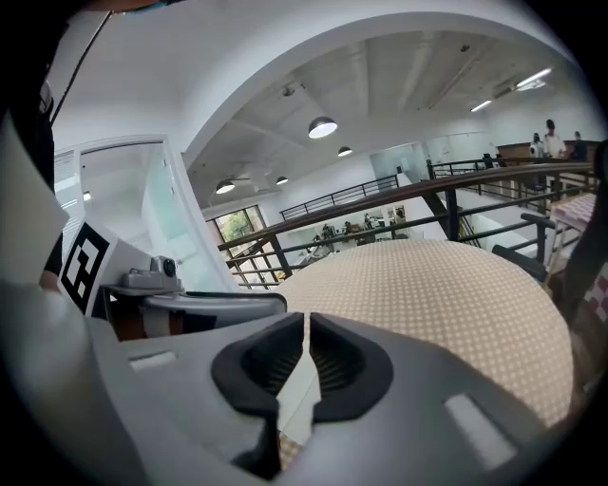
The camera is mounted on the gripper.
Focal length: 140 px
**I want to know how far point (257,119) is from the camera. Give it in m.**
3.17 meters, roughly.

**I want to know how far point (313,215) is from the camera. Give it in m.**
1.05 meters, roughly.

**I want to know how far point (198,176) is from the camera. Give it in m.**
3.87 meters, roughly.

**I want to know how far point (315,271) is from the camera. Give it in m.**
0.72 meters, roughly.

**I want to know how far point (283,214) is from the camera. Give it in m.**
8.34 meters, roughly.

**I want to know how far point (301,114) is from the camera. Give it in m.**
3.67 meters, roughly.

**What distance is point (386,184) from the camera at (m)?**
I'd say 6.37 meters.

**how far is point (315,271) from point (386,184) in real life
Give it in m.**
Just about 7.55 meters.

